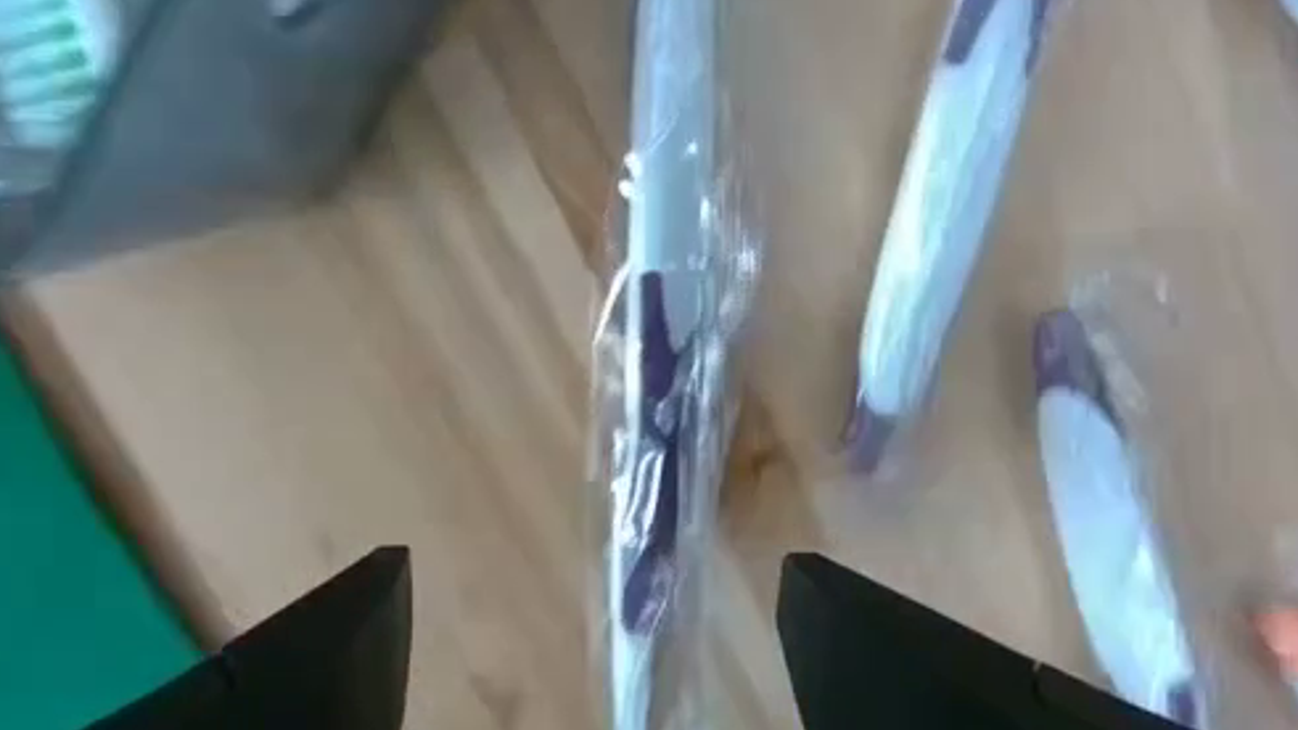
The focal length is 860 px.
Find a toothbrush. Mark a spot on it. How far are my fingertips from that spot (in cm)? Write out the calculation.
Where the fingertips would meet: pixel (604, 606), depth: about 11.0 cm
Toothbrush: pixel (990, 48), depth: about 12.0 cm
Ahead = object depth - fingertip depth = 12.0 - 11.0 = 1.0 cm
Right of the fingertips: about 5.6 cm
Down from the fingertips: about -7.7 cm
Distance = sqrt(ahead^2 + right^2 + down^2) = sqrt(1.0^2 + 5.6^2 + (-7.7)^2) = 9.6 cm
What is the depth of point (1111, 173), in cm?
12.8
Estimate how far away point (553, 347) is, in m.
0.143
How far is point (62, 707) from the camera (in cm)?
16.8
